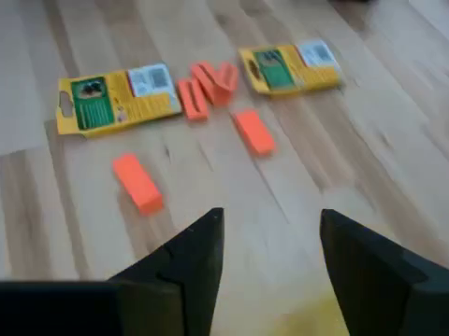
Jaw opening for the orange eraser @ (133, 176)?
Approx. 21 millimetres.
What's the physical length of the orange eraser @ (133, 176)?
Approx. 59 millimetres.
